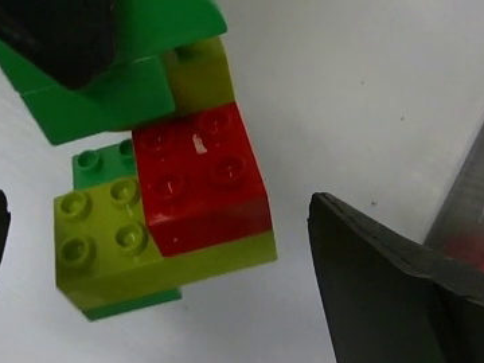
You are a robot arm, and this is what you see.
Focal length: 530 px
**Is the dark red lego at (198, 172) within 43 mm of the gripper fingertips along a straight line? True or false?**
true

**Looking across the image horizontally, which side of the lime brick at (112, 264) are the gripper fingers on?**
right

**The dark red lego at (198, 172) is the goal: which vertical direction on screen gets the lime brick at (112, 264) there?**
up

